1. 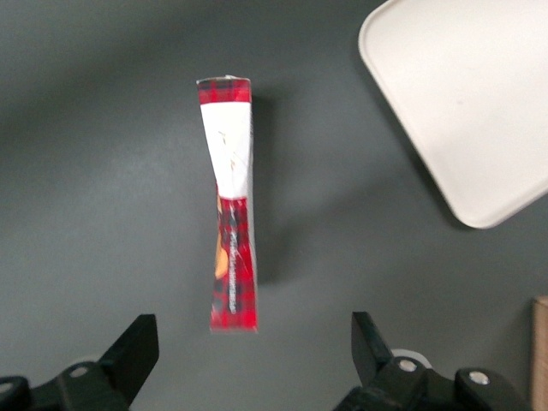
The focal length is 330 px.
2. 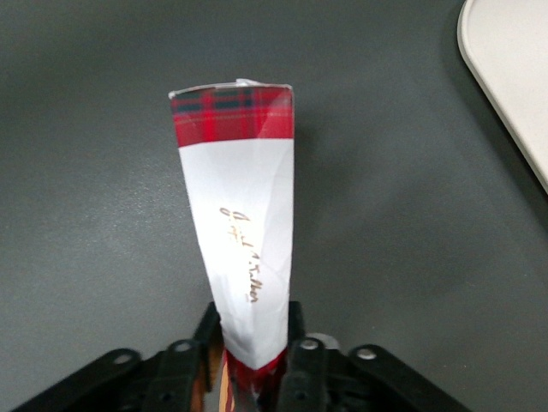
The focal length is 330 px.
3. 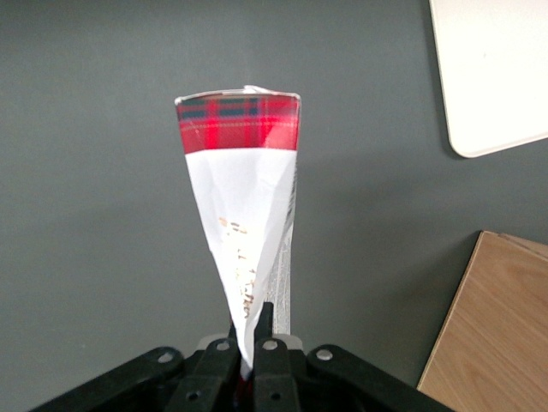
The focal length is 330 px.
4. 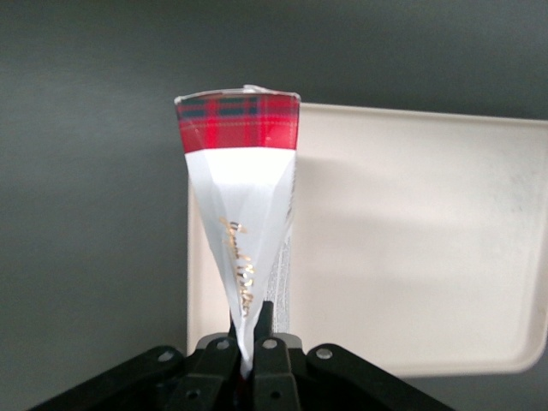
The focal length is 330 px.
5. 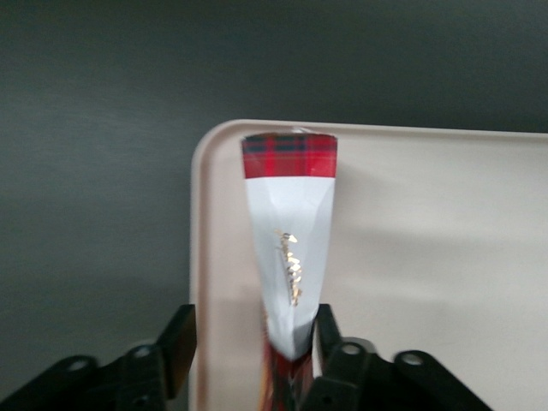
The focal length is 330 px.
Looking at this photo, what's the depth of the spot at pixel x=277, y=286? It's 0.135 m away.
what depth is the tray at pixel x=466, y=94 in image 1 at Somewhere near 0.351 m.
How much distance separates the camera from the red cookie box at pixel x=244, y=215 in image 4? Its depth is about 0.119 m.
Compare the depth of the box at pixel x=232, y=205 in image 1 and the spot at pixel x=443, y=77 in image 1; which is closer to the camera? Pretty sure it's the box at pixel x=232, y=205 in image 1.
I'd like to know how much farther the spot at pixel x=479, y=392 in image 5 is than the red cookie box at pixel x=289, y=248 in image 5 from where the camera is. The spot at pixel x=479, y=392 in image 5 is 0.121 m farther back.
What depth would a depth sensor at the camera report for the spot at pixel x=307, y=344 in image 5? Roughly 0.138 m.
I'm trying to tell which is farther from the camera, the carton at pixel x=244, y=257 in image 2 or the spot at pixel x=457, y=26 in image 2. The spot at pixel x=457, y=26 in image 2, I'd say.
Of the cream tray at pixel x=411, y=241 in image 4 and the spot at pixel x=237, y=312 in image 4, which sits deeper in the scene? Looks like the cream tray at pixel x=411, y=241 in image 4.
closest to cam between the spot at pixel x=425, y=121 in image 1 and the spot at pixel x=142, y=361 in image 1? That would be the spot at pixel x=142, y=361 in image 1.
